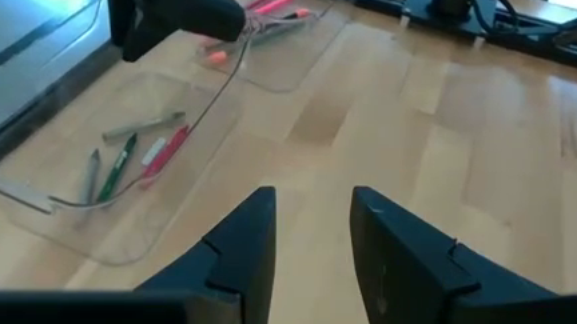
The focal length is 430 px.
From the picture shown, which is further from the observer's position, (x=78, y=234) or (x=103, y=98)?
(x=103, y=98)

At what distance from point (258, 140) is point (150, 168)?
4.58 inches

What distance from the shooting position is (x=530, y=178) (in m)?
0.463

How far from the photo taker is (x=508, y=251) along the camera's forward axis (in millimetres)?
403

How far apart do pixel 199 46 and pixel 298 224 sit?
29.5cm

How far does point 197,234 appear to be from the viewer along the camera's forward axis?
1.278 ft

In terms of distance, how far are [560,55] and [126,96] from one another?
58.0cm

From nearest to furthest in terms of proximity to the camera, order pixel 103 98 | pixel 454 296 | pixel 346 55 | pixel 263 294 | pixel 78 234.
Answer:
pixel 454 296, pixel 263 294, pixel 78 234, pixel 103 98, pixel 346 55

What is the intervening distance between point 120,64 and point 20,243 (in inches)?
10.05

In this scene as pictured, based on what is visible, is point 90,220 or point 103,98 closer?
point 90,220

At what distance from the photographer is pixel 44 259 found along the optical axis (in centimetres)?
36.2

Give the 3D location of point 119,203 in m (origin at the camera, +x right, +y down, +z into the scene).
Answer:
(-0.159, 0.039, 0.403)

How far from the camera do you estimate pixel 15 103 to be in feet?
1.487

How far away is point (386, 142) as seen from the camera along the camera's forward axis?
48.1 centimetres

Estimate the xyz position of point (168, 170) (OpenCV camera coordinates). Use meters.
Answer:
(-0.121, 0.008, 0.433)

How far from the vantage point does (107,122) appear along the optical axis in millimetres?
468

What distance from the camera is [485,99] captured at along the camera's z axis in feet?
1.778

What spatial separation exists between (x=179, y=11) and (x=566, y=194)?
0.419 metres

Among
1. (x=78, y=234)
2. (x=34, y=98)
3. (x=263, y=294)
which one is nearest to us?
(x=263, y=294)

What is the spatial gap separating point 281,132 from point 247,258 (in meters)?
0.411

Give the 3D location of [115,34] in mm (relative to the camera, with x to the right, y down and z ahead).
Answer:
(-150, -111, 364)

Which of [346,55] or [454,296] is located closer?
[454,296]

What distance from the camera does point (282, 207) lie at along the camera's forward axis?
0.415 metres
